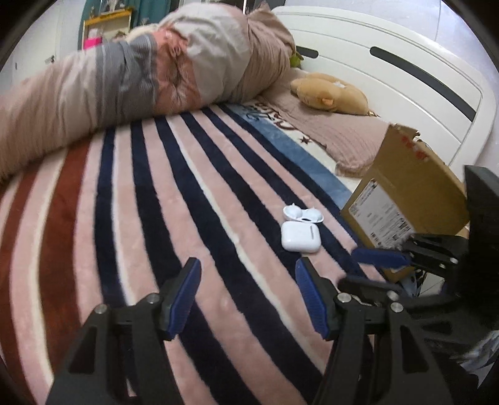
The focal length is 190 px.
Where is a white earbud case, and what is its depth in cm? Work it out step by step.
Position in the image: (300, 236)
Endpoints: (280, 227), (319, 230)
Size in pixels = sqrt((319 - 280)**2 + (230 - 227)**2) = 39 px
Physical size ~ 5.2 cm
Distance = focal length * physical size / size in pixels = 190 * 5.2 / 39 = 25.3 cm
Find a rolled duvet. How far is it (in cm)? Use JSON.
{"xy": [140, 72], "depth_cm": 29.6}
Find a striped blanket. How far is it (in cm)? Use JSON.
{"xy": [155, 193], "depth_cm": 25.3}
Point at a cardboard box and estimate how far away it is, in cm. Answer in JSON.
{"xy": [402, 199], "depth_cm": 18.1}
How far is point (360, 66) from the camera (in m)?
0.558
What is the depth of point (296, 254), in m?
0.231
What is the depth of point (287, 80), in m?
0.575
